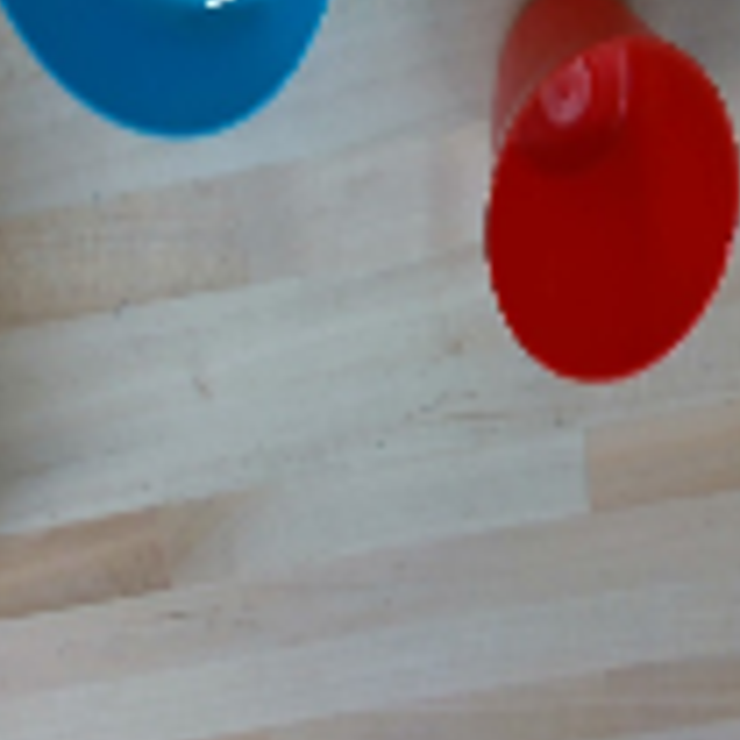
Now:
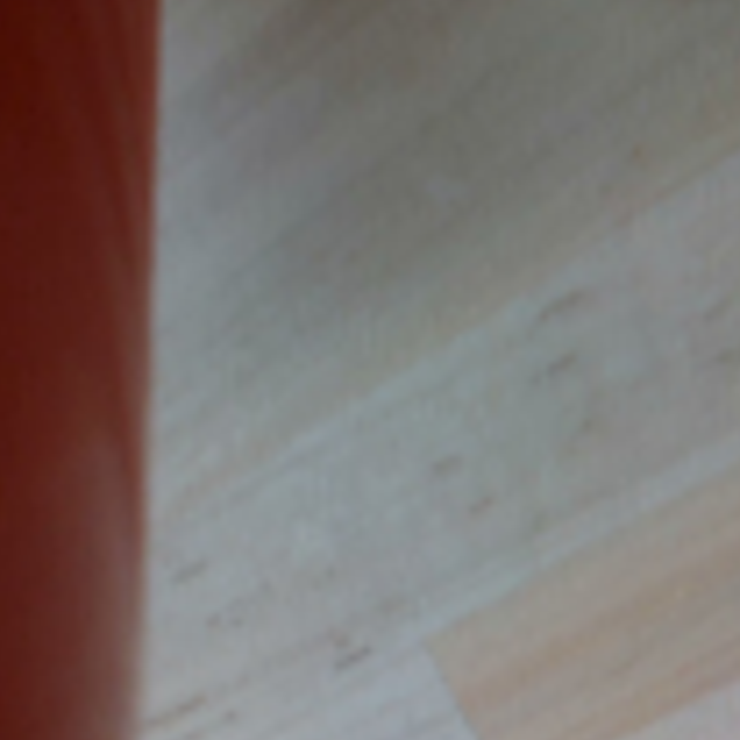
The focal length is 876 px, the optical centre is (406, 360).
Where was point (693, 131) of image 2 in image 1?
[721, 290]
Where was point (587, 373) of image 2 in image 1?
[674, 348]
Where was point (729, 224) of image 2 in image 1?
[723, 319]
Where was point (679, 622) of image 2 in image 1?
[674, 452]
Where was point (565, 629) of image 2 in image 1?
[638, 440]
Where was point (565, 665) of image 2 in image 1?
[633, 455]
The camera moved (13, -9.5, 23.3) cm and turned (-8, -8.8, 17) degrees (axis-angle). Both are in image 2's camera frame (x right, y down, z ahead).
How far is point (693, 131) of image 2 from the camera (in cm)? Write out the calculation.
In image 1: (721, 290)
Lens distortion: small, but non-square pixels can throw off triangulation
Estimated depth ≈ 9.5 cm
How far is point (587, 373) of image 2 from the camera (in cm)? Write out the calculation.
In image 1: (674, 348)
Lens distortion: small
Without the rotation = (674, 348) rotated by (8, 8.8, -17) degrees = (799, 116)
Disparity in y = 116 - 373 = -257 px
Pixels from centre = 116 - 360 = -244 px
Depth = (focal length × move down - pixels from centre × move ahead) / disparity = (876 × (-9.5) - (-244) × 23.3) / (-257) = (-8322 - (-5685.2)) / (-257) = -2636.8 / (-257) = 10.3 cm
